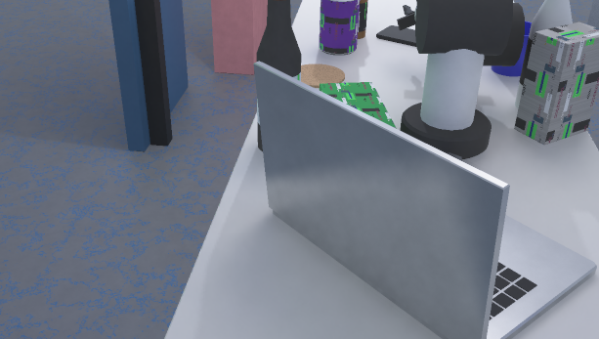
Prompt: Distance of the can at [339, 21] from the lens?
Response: 47.5 inches

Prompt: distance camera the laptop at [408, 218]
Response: 22.6 inches

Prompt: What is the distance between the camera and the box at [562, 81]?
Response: 35.3 inches

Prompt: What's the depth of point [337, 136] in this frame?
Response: 24.0 inches

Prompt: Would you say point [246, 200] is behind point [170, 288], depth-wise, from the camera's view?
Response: no

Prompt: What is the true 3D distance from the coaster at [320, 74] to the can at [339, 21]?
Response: 5.0 inches

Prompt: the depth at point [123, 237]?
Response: 87.9 inches

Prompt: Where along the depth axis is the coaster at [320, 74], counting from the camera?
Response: 45.2 inches

